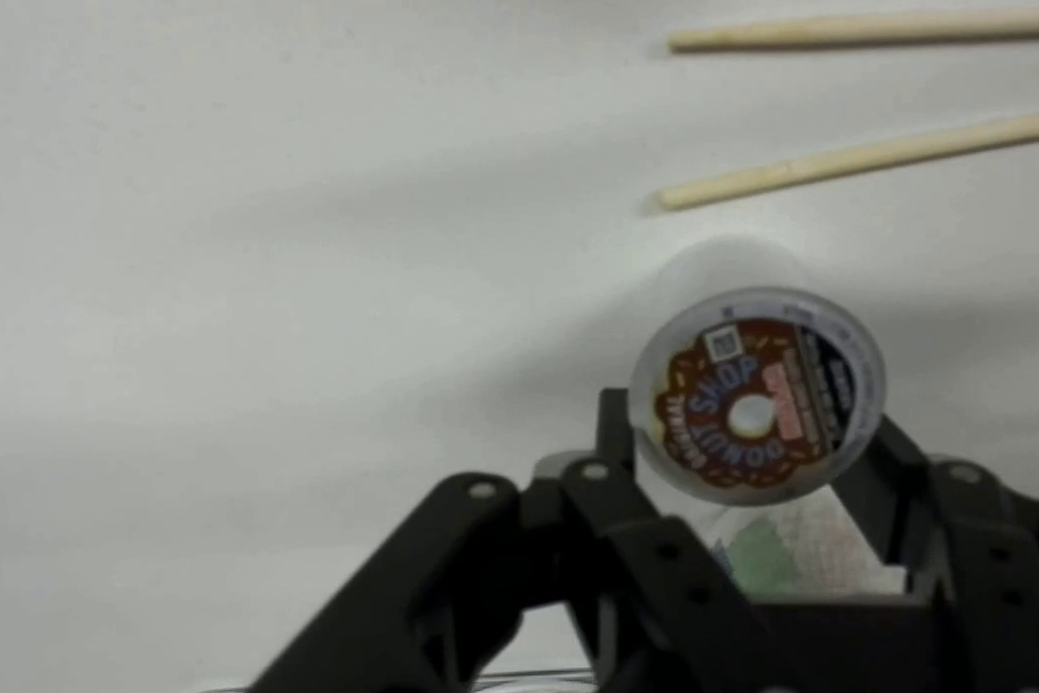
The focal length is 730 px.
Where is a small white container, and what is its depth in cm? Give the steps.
Position in the image: (716, 466)
Edge pixels: (644, 348), (882, 407)
Size in the image = √((882 − 644)² + (407 − 348)²) = 245 px
Physical size ≈ 4.6 cm
Distance from the camera = focal length × physical size / size in the image = 730 × 4.6 / 245 = 13.7 cm
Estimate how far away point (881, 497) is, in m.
0.138
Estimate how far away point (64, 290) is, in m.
0.185
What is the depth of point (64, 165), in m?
0.167
